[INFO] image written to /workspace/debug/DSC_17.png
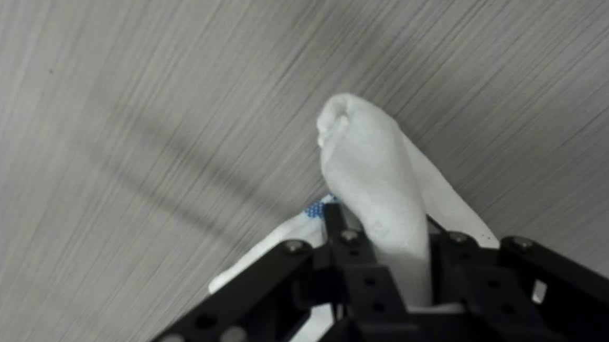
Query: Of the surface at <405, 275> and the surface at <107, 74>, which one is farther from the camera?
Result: surface at <107, 74>
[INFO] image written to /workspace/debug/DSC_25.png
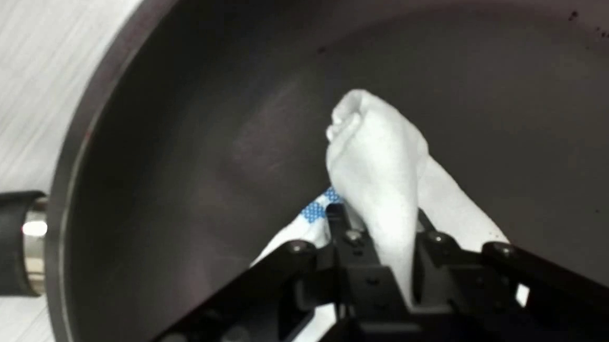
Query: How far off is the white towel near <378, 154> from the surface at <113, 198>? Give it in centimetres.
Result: 9.7
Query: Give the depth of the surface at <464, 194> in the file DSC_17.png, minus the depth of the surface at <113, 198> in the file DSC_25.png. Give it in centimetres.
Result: 3.2
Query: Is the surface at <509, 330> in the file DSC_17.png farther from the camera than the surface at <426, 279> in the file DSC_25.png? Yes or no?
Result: No
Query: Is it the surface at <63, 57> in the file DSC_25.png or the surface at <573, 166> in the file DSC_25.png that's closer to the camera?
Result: surface at <63, 57> in the file DSC_25.png
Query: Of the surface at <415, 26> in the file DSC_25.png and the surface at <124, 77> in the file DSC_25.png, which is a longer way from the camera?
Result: surface at <415, 26> in the file DSC_25.png
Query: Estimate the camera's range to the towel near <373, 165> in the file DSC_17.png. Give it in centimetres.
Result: 14.3
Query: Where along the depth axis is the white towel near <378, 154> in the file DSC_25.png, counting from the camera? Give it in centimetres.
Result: 13.8
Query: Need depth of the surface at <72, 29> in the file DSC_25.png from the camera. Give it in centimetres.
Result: 14.5
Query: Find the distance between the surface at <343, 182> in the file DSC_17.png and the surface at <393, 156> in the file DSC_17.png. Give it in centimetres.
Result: 2.1
